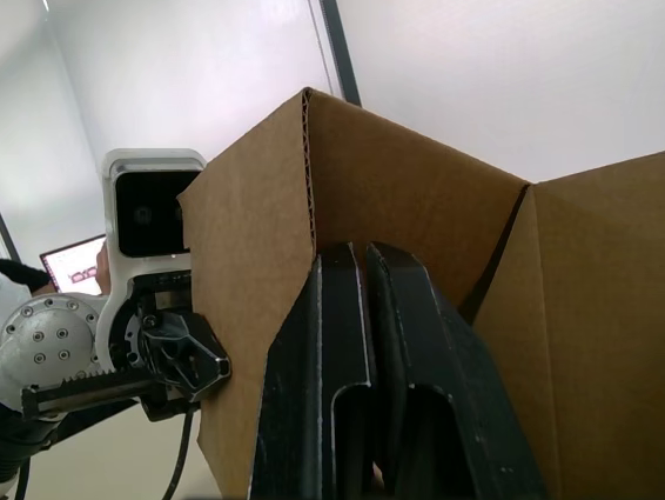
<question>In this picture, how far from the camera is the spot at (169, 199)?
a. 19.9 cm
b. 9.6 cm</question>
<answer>a.</answer>
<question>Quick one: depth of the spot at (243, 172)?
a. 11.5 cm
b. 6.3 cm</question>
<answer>a.</answer>
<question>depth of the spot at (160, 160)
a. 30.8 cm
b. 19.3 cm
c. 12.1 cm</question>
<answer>b.</answer>
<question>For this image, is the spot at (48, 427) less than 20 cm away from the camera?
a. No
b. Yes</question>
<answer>a.</answer>
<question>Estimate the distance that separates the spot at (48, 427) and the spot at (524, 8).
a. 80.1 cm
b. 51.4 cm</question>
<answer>a.</answer>
